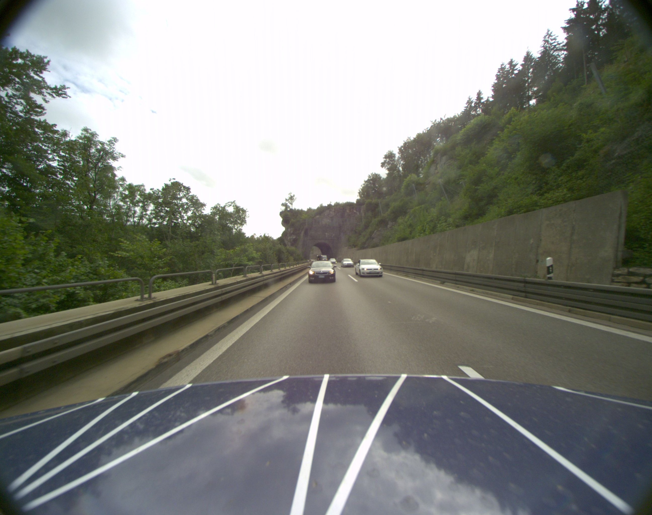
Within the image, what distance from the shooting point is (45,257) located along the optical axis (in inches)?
275

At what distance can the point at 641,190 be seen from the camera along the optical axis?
640 centimetres

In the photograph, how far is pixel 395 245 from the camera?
2428 centimetres

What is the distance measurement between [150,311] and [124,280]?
5.52m

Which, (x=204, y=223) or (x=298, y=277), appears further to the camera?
(x=204, y=223)

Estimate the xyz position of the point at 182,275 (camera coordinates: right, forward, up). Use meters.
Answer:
(-12.85, 20.32, -1.38)

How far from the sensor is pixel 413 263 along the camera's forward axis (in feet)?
60.9

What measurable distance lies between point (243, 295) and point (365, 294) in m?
5.15

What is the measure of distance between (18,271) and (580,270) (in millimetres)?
13670

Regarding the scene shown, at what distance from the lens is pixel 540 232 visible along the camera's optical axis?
751cm

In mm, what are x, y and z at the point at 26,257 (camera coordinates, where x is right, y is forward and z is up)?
(-7250, 5515, 74)

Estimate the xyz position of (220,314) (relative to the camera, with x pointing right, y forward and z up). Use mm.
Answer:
(-2981, 6421, -1521)

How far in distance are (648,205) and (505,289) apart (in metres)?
3.90

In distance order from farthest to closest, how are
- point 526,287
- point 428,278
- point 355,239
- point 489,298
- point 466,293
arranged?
1. point 355,239
2. point 428,278
3. point 466,293
4. point 489,298
5. point 526,287

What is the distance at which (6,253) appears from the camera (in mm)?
5397

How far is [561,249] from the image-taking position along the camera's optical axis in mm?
6737

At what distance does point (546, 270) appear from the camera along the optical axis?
23.5 ft

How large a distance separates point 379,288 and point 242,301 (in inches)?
281

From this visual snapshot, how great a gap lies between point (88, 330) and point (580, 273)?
10.4m

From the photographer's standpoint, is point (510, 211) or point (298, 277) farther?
point (298, 277)

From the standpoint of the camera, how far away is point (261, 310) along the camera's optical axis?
24.9 ft

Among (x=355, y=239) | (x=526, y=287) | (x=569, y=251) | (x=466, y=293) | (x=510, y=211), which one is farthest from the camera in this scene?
(x=355, y=239)

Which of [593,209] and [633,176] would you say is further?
[633,176]
